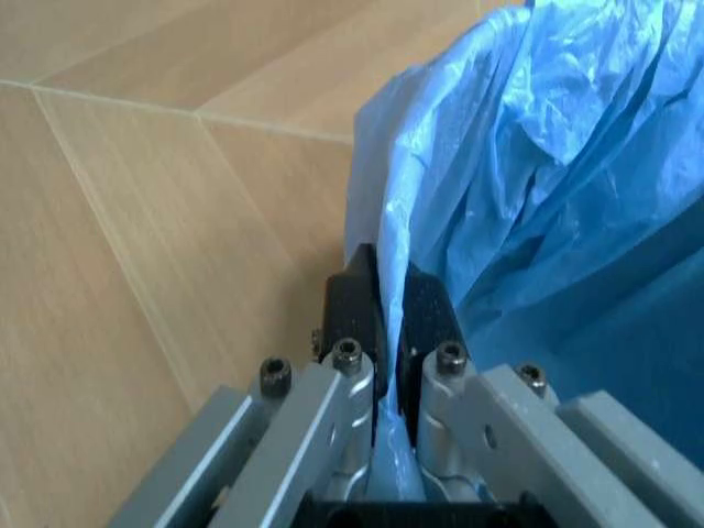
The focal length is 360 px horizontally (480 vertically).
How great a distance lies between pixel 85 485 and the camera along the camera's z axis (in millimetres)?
304

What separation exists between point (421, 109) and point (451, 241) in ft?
0.290

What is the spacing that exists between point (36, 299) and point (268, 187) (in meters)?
0.246

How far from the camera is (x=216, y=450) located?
0.074m

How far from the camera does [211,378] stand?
34.6 cm

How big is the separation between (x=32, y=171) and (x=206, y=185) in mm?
190

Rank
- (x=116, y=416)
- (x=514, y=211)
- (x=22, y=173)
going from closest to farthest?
(x=514, y=211) < (x=116, y=416) < (x=22, y=173)

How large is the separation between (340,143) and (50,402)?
363mm

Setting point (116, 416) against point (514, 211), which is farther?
point (116, 416)

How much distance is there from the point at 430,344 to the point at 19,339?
16.28 inches

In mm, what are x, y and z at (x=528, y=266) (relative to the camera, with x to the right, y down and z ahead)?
(110, 0, 218)

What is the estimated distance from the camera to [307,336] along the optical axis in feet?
1.202

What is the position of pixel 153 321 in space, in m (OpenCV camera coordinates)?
(-0.197, 0.041, 0.360)

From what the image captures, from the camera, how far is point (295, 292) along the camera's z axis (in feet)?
1.261

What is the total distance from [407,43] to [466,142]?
1.478 feet

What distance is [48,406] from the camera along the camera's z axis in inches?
12.66

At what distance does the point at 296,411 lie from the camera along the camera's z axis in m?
0.077

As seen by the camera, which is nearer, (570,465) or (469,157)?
(570,465)

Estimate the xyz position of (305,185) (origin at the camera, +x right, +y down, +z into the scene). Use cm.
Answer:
(-5.3, -7.4, 43.4)

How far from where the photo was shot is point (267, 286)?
0.384 meters

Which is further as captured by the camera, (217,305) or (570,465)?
(217,305)

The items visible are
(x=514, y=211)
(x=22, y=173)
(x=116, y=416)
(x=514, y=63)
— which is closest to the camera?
(x=514, y=63)

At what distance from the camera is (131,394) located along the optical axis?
334mm
